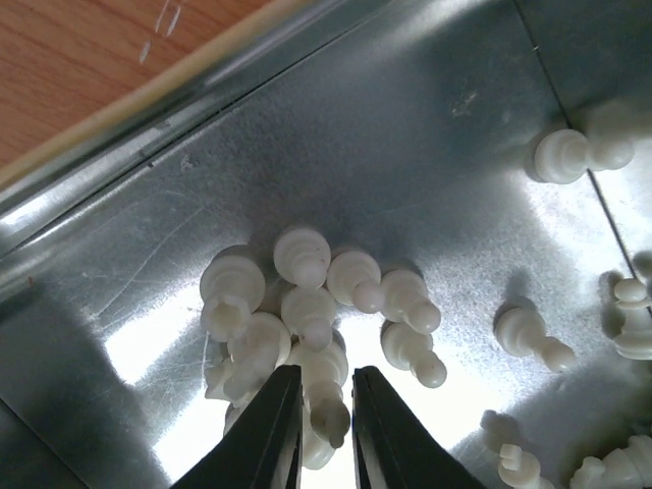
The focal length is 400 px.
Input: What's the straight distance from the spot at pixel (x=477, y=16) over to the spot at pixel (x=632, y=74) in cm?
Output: 4.1
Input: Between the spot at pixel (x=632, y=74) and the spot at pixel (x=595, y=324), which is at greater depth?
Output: spot at pixel (x=595, y=324)
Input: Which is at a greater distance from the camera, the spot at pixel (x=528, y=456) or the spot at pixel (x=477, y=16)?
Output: spot at pixel (x=528, y=456)
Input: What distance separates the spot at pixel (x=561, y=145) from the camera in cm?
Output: 11.3
